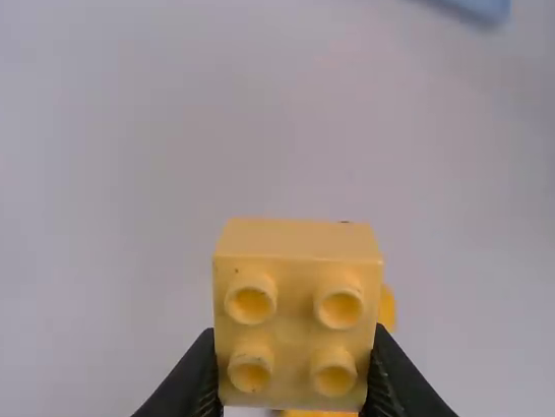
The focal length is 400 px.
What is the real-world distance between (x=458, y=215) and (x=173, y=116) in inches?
9.18

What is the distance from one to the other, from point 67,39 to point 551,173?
42.7 centimetres

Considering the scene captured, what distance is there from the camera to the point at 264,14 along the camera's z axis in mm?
359

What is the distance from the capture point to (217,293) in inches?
3.14

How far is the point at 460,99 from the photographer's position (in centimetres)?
37.4

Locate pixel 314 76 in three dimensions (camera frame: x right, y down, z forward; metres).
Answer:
(0.032, -0.113, 0.340)

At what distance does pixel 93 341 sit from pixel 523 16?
0.56m

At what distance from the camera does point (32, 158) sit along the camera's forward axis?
252 mm

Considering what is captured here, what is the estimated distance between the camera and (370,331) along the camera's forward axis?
0.08 meters

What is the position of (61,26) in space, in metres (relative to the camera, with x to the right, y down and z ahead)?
(-0.163, -0.137, 0.300)

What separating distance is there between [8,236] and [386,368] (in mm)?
235

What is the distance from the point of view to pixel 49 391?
7.94 inches

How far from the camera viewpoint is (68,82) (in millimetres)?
281

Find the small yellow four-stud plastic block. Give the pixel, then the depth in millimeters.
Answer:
[298,314], 79 millimeters

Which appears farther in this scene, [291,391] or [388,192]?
[388,192]

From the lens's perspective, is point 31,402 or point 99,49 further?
point 99,49

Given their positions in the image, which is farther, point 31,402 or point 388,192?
point 388,192

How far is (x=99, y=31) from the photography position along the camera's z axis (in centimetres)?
30.7
